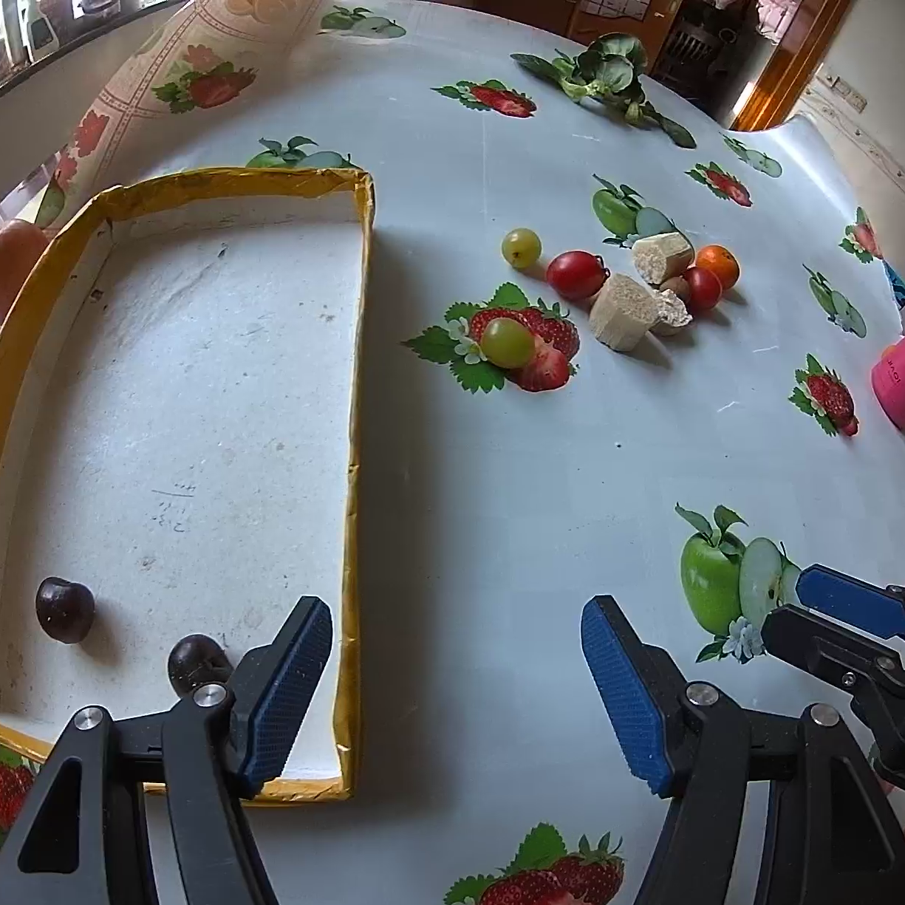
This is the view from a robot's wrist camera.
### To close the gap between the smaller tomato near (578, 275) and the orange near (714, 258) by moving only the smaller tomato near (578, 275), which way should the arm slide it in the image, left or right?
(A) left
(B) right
B

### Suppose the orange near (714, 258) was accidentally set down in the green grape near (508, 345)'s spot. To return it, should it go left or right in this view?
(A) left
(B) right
B

